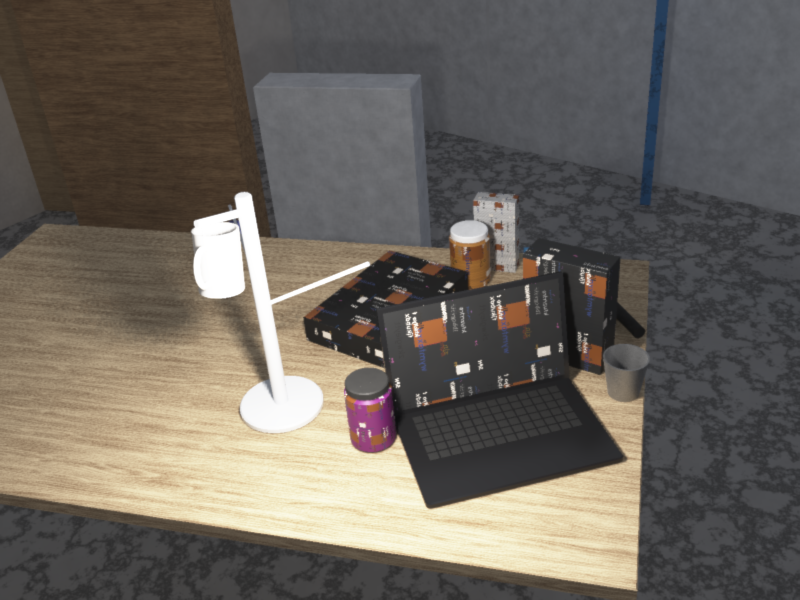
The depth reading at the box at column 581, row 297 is 1.50 m.
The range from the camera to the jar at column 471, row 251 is 1.78 m.
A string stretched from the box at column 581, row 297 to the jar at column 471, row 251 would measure 0.34 m.
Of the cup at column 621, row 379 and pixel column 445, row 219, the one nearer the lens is the cup at column 621, row 379.
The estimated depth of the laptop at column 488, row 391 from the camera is 1.52 m.
